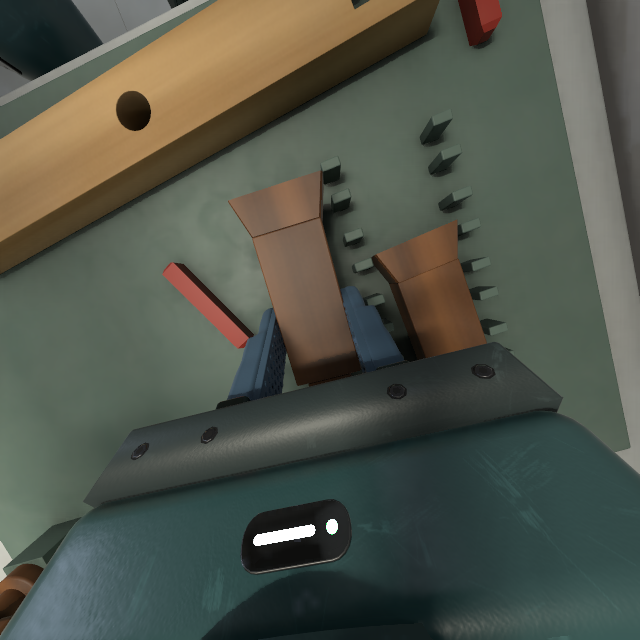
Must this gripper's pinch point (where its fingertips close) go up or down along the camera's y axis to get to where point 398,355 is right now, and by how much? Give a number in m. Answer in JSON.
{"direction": "down", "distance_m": 0.019}

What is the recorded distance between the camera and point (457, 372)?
0.057 metres

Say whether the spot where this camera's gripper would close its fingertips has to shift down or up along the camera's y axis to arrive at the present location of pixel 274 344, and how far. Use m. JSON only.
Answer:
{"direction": "down", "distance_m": 0.019}

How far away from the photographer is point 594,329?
17.1 cm

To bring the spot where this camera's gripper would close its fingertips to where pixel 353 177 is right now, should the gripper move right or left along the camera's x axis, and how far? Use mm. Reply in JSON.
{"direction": "right", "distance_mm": 28}

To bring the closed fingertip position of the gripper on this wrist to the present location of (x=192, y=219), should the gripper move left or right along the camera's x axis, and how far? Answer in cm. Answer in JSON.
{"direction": "left", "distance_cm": 8.9}

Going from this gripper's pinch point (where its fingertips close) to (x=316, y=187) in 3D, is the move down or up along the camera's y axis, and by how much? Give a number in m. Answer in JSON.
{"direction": "up", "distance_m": 0.064}

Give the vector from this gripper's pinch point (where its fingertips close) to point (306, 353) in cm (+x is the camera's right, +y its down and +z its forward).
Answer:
(-0.3, 2.6, -1.5)

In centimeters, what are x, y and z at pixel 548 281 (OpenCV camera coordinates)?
(16.4, -2.8, 16.8)

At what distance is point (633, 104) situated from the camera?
15.3 centimetres

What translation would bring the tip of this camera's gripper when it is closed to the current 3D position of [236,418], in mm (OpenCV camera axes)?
(-18, 33, -88)

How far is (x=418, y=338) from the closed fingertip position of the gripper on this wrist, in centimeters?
7.2

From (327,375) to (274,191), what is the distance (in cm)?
10.7

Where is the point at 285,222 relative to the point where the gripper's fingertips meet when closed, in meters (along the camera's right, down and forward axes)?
(-0.014, -0.047, -0.025)

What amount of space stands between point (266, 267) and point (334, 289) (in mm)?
40

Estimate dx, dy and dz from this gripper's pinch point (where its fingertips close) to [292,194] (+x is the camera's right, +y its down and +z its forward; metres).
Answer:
(-0.010, -0.061, -0.027)

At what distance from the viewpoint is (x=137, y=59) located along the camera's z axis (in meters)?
0.135

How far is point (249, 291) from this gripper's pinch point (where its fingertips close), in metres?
0.058

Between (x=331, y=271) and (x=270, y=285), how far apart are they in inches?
1.39

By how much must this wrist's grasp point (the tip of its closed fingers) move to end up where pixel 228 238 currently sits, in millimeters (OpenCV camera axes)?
(-63, -54, 21)
